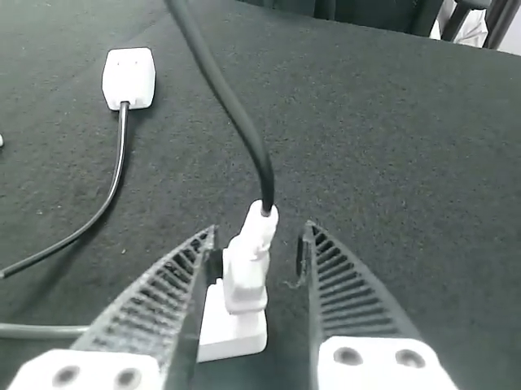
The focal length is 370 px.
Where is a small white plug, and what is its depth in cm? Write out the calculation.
Pixel: (129, 72)
Endpoints: (102, 79), (155, 79)
Span in pixels = 155 - 102 = 53 px
Physical span ≈ 3.2 cm
Depth = focal length × physical span / span in pixels = 370 × 3.2 / 53 = 22.3 cm
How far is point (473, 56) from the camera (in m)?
0.292
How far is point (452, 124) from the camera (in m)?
0.233
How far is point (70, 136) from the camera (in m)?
0.225
